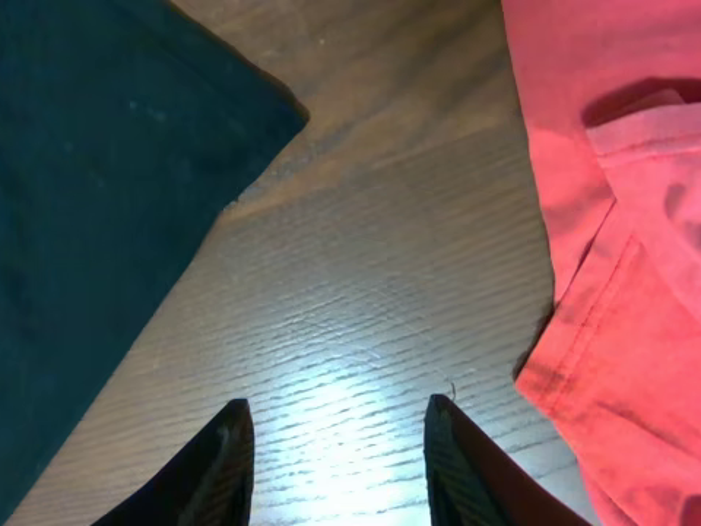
- For a straight-on approach to the red garment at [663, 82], what lateral and vertical repositioning does the gripper need first (metres)? A rough figure will do.
- Right 0.13 m; up 0.06 m.
- For a straight-on approach to the dark cloth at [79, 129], what lateral and vertical repositioning does the gripper need first (metres)? A rough figure will do.
- Left 0.13 m; up 0.03 m.
- What advance is still needed to bring the fingertips level with the red garment (metres)? A rough figure will do.
- 0.12 m.
- Would the dark cloth remain out ahead of the end effector after it moves 0.4 m forward?
- No.
